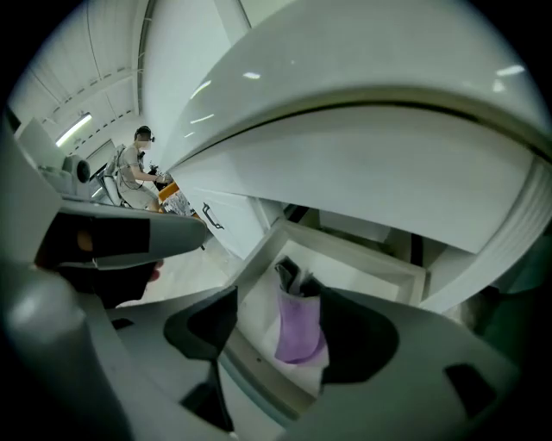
**Question:** At what distance from the camera does the spot at pixel (382, 208) appear?
A) 49 millimeters B) 84 millimeters C) 147 millimeters
**Answer:** B

**Question:** Estimate the camera's range to the spot at pixel (253, 222).
A) 262 millimeters B) 437 millimeters
**Answer:** A

**Question:** Is the spot at pixel (341, 262) more distant from the camera than 88 millimeters?
A) No B) Yes
**Answer:** B

**Question:** Is it the case that the spot at pixel (370, 205) lies farther from the camera than the spot at pixel (271, 200)?
A) Yes B) No
**Answer:** B

**Question:** Between the spot at pixel (204, 308) and the spot at pixel (382, 208), what's the distance?
A) 92 millimeters B) 133 millimeters
**Answer:** B

**Question:** Is the separation between the spot at pixel (338, 242) and the camera under 80 millimeters?
A) Yes B) No
**Answer:** B

**Question:** From this vantage point, how far off is the spot at pixel (204, 308)?
A) 131 millimeters B) 52 millimeters C) 83 millimeters D) 33 millimeters
**Answer:** B

